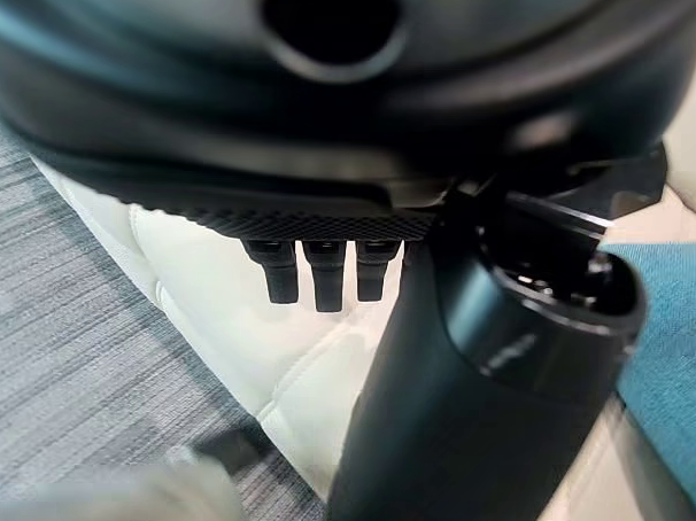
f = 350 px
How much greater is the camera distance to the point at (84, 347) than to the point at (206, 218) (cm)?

57.8 centimeters.

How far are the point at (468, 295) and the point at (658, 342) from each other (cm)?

28.2 centimeters.

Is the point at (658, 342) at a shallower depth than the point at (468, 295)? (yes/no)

No.

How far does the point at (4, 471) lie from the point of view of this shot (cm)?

55.2 centimeters.

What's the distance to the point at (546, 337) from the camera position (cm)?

4.9 centimeters.

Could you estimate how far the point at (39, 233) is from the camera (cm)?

72.2 centimeters.

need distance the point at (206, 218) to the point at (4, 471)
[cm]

77.8 centimeters.

